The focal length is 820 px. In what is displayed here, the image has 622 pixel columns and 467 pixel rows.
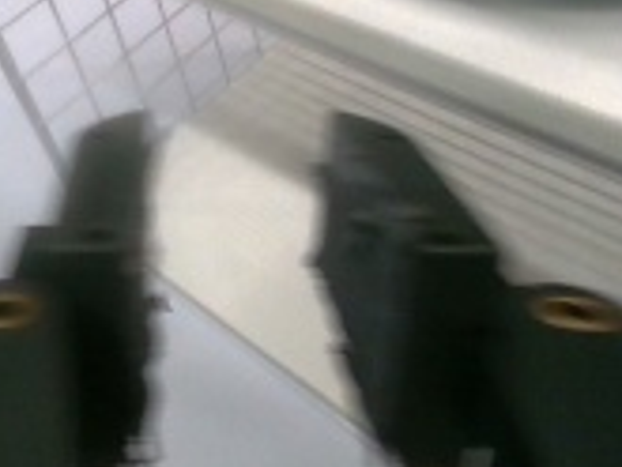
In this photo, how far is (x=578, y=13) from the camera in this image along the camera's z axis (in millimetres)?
147

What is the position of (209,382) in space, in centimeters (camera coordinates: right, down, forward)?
(-4.2, 6.0, 33.7)

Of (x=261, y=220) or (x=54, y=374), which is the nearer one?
(x=54, y=374)

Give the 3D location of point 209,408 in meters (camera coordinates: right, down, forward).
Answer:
(-0.042, 0.069, 0.330)

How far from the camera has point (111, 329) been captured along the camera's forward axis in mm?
82

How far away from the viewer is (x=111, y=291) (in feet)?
0.264

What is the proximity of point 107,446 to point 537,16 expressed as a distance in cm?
10.4

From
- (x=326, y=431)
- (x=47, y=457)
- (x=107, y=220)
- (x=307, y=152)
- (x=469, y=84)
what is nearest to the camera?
(x=47, y=457)

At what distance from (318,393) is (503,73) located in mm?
199

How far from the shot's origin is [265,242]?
359 mm

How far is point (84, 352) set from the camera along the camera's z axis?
0.271ft

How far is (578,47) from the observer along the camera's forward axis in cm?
14.2

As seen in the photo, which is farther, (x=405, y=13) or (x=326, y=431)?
(x=326, y=431)

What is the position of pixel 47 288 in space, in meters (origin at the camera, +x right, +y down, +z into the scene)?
(-0.026, 0.005, 0.078)

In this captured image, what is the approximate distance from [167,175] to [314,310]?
105 millimetres

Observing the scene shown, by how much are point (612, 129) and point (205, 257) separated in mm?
244

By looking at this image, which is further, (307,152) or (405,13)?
(307,152)

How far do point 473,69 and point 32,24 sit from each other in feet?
1.418

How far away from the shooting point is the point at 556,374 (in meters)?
0.074

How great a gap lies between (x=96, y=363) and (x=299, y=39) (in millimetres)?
101

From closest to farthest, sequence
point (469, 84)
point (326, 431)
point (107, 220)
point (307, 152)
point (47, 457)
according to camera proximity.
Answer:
point (47, 457), point (107, 220), point (469, 84), point (326, 431), point (307, 152)

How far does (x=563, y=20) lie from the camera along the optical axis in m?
0.146

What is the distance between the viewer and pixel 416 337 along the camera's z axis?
0.086m
